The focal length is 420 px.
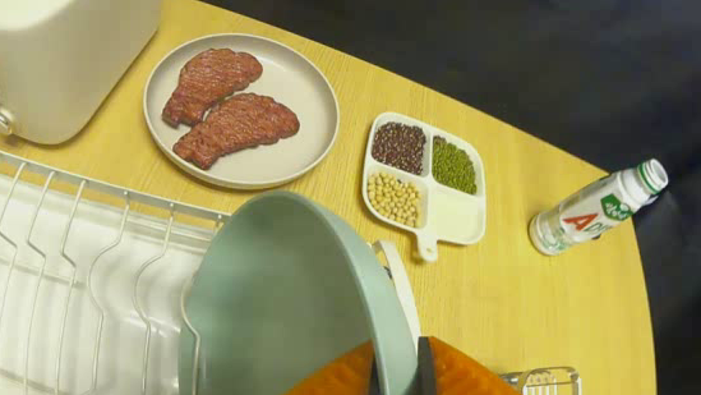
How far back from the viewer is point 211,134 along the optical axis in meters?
0.376

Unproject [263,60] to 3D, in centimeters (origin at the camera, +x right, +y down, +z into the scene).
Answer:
(-10.6, -18.1, 46.1)

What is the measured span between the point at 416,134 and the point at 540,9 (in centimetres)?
29.2

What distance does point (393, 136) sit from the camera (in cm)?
47.3

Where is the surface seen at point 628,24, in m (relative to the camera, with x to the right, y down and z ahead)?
(0.415, -0.302, 0.480)

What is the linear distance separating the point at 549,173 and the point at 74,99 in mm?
600

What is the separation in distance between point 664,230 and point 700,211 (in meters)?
0.108

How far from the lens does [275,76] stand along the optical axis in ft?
1.501

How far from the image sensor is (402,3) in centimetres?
52.5

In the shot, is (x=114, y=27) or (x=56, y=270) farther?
(x=114, y=27)

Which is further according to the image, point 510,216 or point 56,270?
point 510,216

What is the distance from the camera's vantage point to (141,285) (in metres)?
0.293

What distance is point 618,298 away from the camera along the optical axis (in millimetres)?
498

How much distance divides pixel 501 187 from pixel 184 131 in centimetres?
38.6

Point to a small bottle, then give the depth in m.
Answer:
(596, 207), 0.400 m

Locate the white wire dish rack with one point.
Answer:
(13,303)

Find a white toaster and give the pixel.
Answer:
(58, 30)

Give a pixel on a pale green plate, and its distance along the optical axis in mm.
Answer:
(273, 303), 223 mm

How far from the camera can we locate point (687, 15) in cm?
42.7

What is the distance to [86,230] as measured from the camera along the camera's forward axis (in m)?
0.290

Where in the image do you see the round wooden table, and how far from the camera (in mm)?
[524, 303], 437 mm

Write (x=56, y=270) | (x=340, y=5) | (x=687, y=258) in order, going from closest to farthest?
(x=56, y=270), (x=340, y=5), (x=687, y=258)
